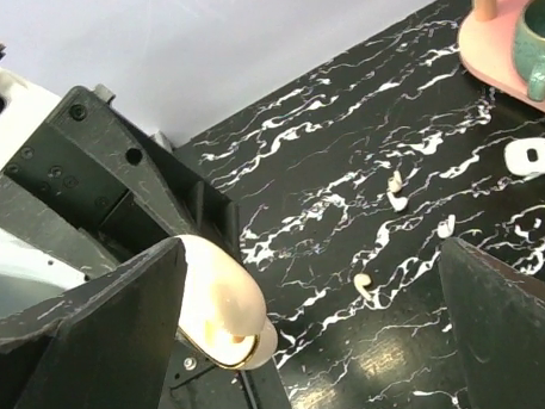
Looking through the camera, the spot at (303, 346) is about 20.4 inches away.
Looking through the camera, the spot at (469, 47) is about 23.8 inches away.
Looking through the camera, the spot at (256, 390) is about 20.3 inches away.
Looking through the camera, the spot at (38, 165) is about 9.1 inches away.
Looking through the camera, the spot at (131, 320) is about 4.4 inches away.
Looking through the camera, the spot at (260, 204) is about 25.1 inches away.
